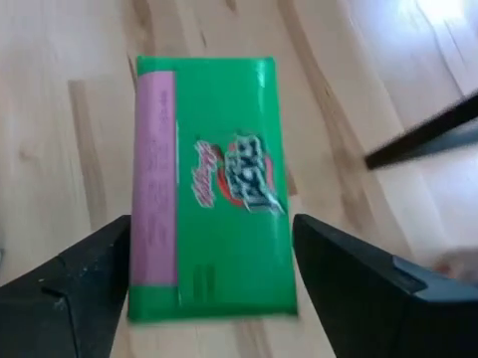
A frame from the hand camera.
With respect to the gripper tips, the lateral displacement of the green cereal box at (x=213, y=189) is 5 millimetres to the left.
The estimated depth of the green cereal box at (x=213, y=189) from the camera is 81 millimetres.
The gripper-frame vertical offset from the gripper line to the green cereal box at (x=213, y=189) comes out to 24 millimetres up.
